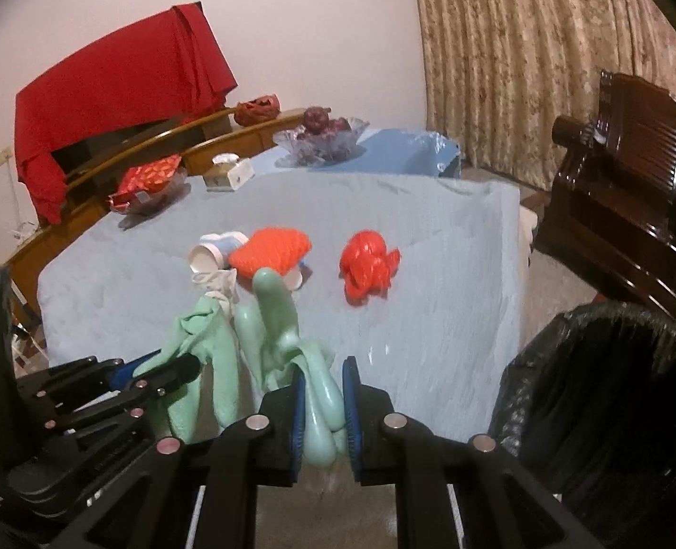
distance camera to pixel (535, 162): 163.4 cm
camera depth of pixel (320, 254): 37.9 cm
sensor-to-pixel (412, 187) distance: 48.1 cm
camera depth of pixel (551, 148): 146.8 cm
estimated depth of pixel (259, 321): 14.3 cm
